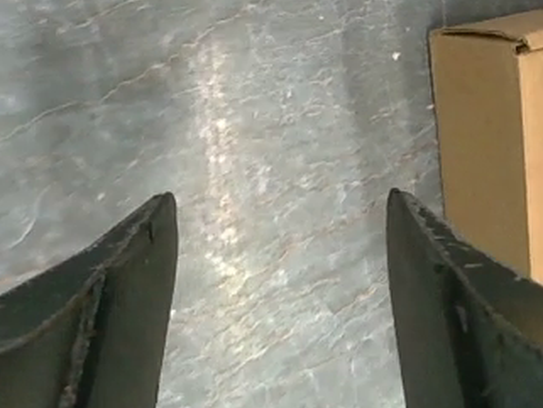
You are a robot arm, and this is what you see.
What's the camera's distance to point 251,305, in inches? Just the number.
9.8
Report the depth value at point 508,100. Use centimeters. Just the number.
20.8
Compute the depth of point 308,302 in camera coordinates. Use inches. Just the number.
10.2
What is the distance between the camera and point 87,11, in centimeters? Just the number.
20.1
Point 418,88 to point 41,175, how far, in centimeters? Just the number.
13.9
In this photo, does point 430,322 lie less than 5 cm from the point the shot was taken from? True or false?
False
